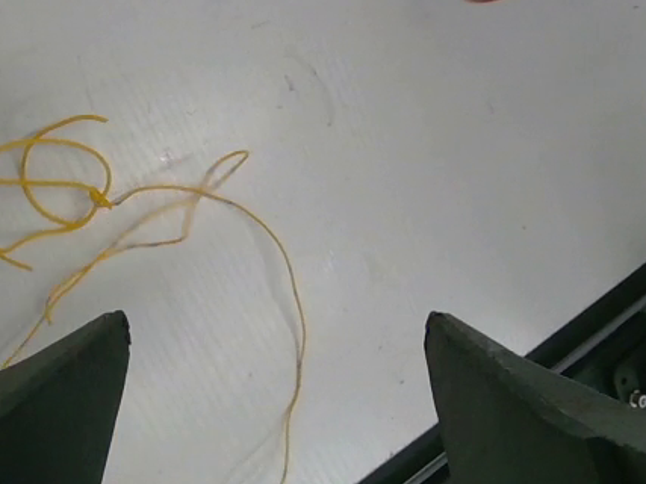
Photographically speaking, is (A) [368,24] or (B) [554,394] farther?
(A) [368,24]

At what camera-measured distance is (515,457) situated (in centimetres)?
9.6

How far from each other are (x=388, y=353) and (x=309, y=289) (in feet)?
0.229

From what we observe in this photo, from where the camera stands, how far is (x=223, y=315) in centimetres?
31.2

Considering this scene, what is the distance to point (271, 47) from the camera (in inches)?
12.32

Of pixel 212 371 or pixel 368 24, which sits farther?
pixel 368 24

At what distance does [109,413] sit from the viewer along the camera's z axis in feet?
0.427

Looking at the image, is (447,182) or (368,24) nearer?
(368,24)

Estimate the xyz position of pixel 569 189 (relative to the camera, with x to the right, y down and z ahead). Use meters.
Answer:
(0.172, -0.036, 0.427)

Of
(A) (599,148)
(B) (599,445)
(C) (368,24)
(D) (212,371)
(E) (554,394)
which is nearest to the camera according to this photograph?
(B) (599,445)

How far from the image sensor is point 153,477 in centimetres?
30.2

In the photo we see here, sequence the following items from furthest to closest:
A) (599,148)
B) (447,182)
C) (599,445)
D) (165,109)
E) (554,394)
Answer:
(599,148) > (447,182) > (165,109) > (554,394) > (599,445)

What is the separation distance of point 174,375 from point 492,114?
0.253 m

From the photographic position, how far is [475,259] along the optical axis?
393mm

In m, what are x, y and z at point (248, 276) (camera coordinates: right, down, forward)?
(-0.040, 0.018, 0.318)

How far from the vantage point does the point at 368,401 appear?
36.3cm

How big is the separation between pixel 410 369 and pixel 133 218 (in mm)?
196

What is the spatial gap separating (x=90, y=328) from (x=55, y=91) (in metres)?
0.178

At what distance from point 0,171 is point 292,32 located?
0.163 meters

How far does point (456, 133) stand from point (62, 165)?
23.2 cm

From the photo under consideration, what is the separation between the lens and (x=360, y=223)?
0.348m

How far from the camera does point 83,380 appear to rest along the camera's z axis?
0.113m

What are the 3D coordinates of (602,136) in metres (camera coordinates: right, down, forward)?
(0.199, -0.075, 0.438)
